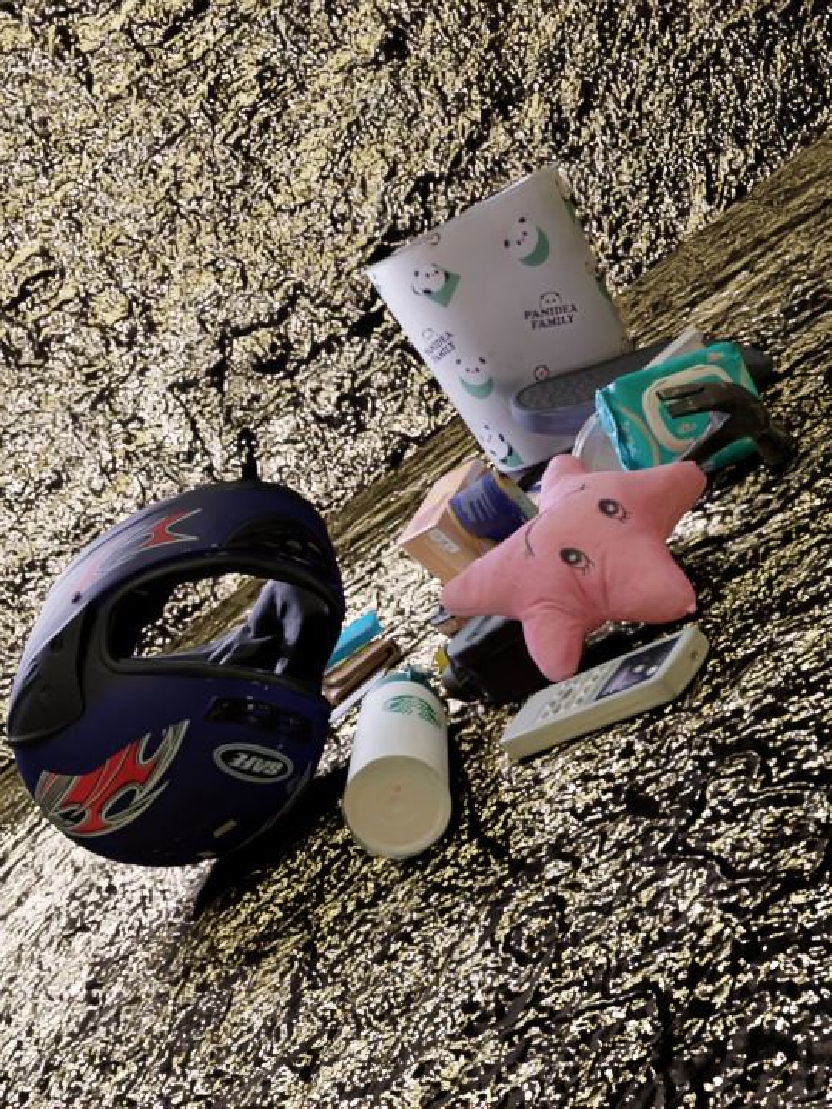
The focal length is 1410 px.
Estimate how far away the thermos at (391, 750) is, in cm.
96.3
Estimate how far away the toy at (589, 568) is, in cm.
96.9
